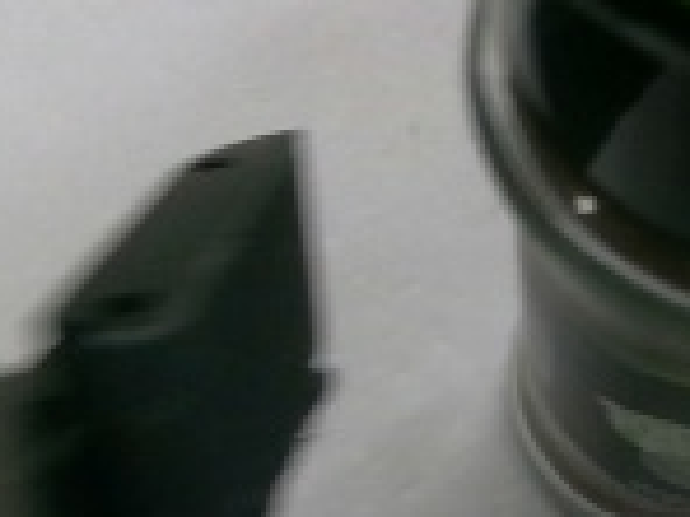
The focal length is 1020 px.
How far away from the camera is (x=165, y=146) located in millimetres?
164

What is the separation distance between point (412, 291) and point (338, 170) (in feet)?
0.077

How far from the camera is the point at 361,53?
166mm

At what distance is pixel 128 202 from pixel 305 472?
0.165ft

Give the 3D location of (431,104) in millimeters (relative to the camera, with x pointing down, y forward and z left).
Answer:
(-24, 159, -14)

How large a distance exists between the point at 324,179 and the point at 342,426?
0.126 ft

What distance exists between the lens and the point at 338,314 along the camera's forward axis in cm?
14.6

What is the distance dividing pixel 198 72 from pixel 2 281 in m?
0.043

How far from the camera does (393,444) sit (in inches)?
5.35

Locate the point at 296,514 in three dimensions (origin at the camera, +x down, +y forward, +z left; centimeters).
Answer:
(3.3, 13.5, 0.6)

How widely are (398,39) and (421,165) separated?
24 millimetres

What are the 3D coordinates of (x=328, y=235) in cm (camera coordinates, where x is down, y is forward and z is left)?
(-0.3, 15.2, 0.2)

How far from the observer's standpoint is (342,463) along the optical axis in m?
0.136

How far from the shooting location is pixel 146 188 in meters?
0.161

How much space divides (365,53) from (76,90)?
0.146 ft

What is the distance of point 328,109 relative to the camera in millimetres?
162

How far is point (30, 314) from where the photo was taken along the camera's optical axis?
0.155m

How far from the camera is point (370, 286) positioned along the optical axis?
147 mm
